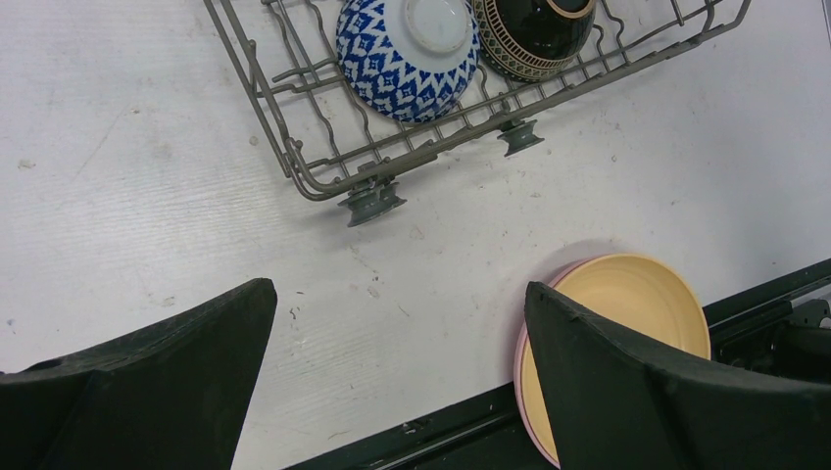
To keep a napkin apart from the yellow plate at (621,284), which side of the photo, left or right, should it be placed on?
=> left
Would a gripper starting at the left edge of the image have less or more risk of hitting the yellow plate at (621,284) than one at the right edge?
=> less
